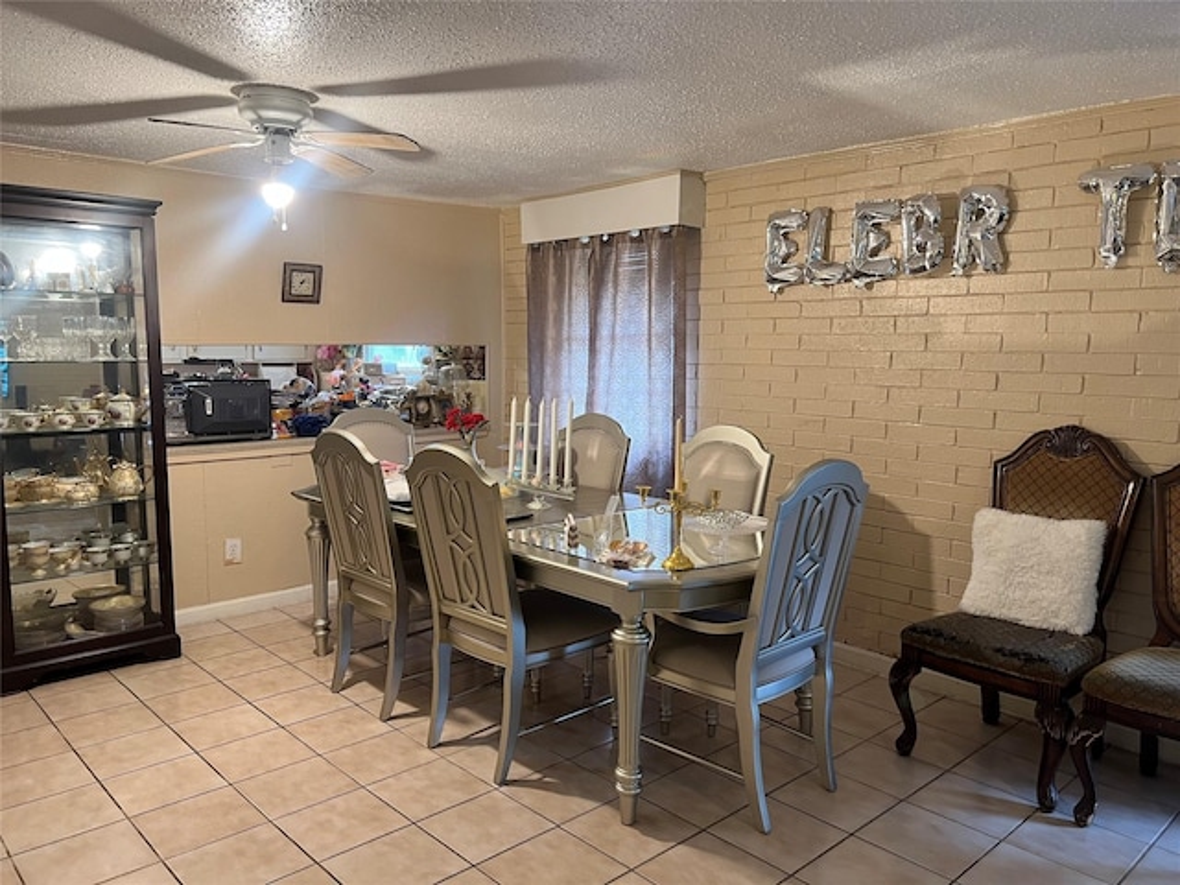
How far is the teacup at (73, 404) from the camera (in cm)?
378.5
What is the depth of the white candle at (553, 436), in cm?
359.8
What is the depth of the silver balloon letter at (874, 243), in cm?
364.5
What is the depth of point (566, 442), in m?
3.573
